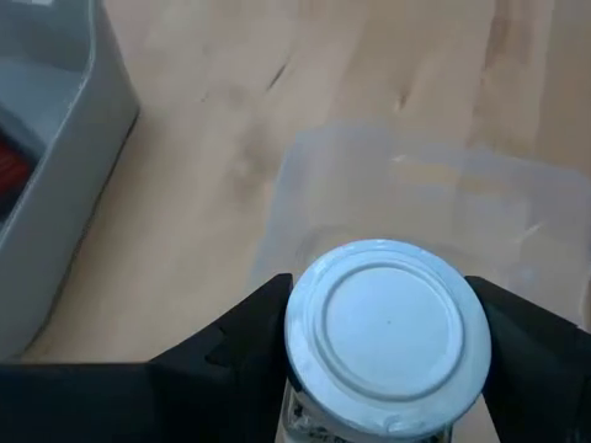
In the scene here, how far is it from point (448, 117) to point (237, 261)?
16.9 centimetres

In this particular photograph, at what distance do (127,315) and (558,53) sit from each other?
0.344 metres

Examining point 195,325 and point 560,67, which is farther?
point 560,67

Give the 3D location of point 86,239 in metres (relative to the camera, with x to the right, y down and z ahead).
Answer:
(-0.117, 0.010, 0.234)

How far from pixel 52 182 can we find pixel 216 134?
9.5 cm

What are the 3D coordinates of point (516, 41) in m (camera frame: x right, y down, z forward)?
(0.168, -0.138, 0.289)

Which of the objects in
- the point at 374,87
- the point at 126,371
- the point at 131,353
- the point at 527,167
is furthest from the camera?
the point at 374,87

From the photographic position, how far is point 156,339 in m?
0.212

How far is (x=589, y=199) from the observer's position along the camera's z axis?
237 millimetres

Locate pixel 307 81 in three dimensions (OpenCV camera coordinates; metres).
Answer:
(0.009, -0.096, 0.275)

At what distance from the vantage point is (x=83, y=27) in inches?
9.65

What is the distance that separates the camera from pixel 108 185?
247 millimetres

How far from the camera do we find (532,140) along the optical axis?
0.254 m

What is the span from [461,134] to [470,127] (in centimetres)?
1.0

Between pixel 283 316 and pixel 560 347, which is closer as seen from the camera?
pixel 560 347

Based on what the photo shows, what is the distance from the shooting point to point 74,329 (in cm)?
21.6

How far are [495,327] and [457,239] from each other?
6.24 inches

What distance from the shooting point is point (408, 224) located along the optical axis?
0.233 metres

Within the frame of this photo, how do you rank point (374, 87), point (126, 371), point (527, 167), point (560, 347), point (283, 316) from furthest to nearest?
point (374, 87) > point (527, 167) > point (283, 316) > point (560, 347) > point (126, 371)

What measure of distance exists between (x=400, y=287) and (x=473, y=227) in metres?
0.170

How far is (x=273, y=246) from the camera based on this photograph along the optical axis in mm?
230

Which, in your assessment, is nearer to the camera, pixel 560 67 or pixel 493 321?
pixel 493 321

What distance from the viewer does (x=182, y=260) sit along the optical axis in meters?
0.228
